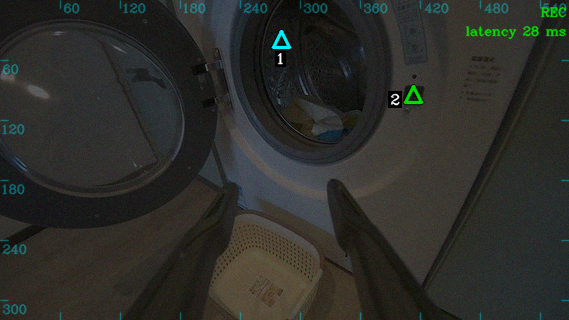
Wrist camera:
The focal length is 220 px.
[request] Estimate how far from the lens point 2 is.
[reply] Close to 27.0 centimetres.
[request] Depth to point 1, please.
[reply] 61.5 centimetres, roughly.
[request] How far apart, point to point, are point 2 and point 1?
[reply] My estimate is 46.4 centimetres.
